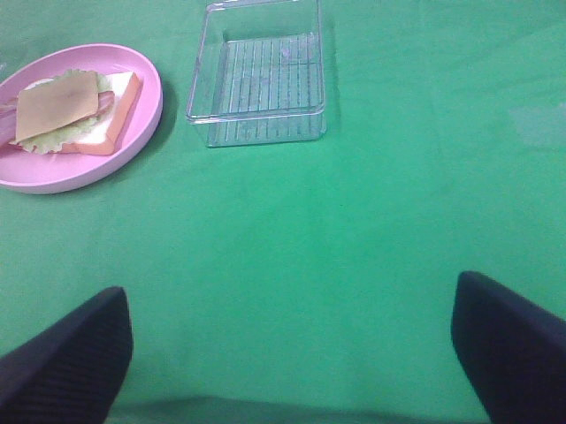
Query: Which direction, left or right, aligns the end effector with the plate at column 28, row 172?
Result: Pretty sure it's left.
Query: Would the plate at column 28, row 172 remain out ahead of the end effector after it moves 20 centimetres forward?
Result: yes
